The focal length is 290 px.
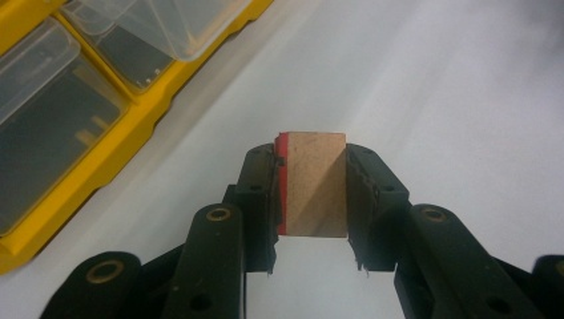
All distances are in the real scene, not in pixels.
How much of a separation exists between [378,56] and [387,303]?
198 mm

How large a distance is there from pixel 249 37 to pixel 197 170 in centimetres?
13.2

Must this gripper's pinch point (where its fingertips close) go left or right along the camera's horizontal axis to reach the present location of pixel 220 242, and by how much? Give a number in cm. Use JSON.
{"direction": "left", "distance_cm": 2.2}

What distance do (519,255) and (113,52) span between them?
0.295m

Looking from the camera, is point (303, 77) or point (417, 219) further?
point (303, 77)

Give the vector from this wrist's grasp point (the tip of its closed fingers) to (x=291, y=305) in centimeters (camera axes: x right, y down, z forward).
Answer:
(-0.3, 8.8, 7.5)

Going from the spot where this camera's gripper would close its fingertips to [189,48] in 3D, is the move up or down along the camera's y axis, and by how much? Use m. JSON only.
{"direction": "up", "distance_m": 0.048}

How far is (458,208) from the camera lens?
20.8cm

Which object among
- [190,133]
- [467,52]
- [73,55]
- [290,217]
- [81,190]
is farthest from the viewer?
[467,52]

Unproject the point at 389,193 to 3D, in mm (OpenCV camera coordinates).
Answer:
(24, 8, 66)

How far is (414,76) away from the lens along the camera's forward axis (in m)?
0.246

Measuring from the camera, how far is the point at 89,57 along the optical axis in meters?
0.161

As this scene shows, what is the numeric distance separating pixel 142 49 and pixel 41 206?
0.121 meters

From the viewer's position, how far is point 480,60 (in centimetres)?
25.1

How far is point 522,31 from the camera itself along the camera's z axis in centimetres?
26.1

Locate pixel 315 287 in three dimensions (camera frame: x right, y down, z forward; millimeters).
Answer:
(23, 85, 192)

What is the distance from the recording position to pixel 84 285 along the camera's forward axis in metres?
0.051

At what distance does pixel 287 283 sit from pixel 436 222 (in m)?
0.151

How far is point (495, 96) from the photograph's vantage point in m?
0.238

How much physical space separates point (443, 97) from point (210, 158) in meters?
0.197

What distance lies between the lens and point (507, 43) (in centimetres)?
25.6

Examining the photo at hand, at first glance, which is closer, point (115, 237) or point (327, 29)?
point (115, 237)

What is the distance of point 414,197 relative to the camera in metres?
0.211

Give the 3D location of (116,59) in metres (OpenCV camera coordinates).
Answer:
(-0.102, -0.062, 0.176)

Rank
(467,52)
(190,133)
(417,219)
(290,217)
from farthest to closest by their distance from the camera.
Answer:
(467,52) > (190,133) > (290,217) > (417,219)

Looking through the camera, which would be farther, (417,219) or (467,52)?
(467,52)

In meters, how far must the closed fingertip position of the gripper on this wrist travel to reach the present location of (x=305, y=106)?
0.135
